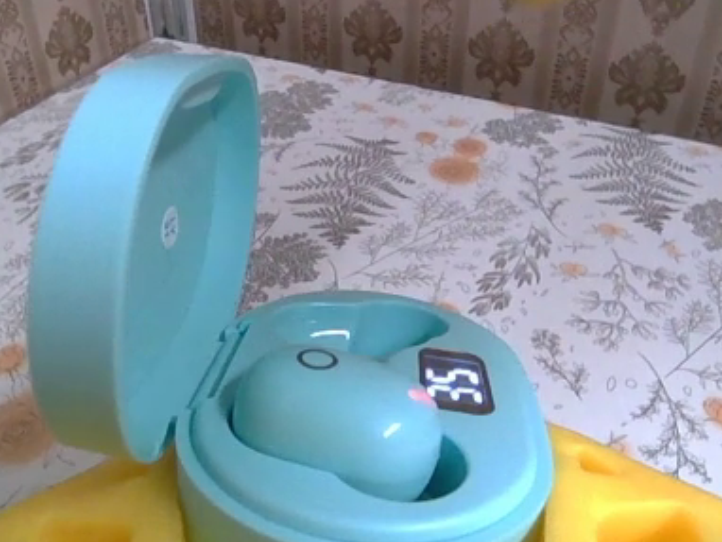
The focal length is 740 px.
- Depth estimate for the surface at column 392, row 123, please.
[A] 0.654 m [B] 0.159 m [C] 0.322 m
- [A]
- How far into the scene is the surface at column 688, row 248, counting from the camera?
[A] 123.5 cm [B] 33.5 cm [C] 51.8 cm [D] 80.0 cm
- [C]
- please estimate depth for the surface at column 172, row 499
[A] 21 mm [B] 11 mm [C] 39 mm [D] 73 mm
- [D]
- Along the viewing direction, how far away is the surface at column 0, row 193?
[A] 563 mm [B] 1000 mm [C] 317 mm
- [A]
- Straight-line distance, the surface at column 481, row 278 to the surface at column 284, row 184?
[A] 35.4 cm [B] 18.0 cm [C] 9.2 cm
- [B]
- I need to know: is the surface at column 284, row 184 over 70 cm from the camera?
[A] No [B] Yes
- [A]
